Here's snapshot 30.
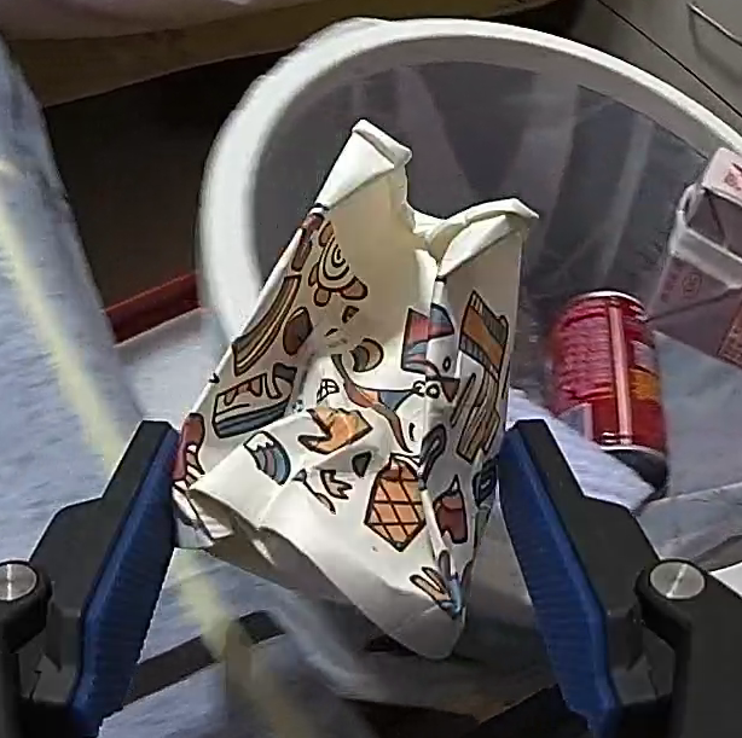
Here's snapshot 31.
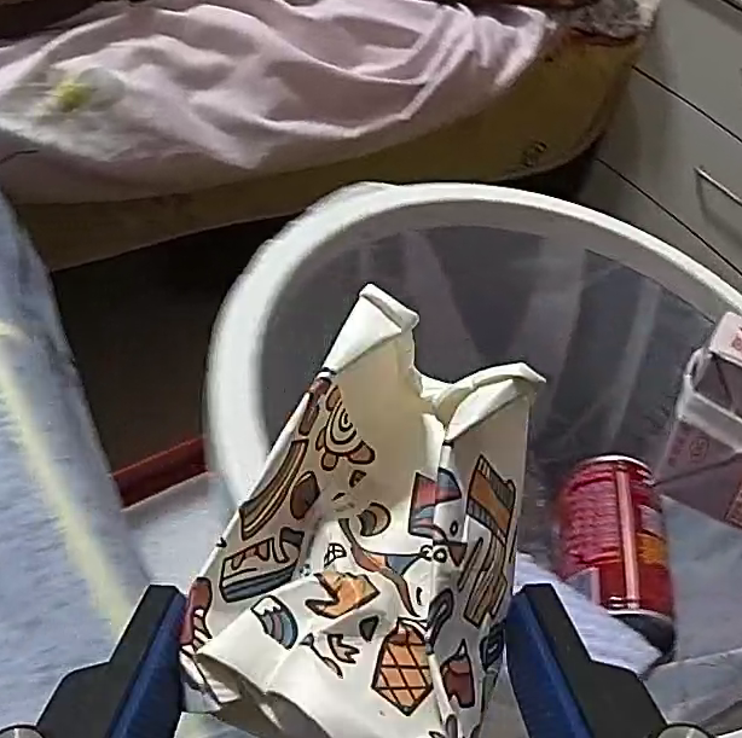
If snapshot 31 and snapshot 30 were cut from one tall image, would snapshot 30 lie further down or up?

Down.

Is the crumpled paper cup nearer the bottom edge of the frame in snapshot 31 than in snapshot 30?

Yes.

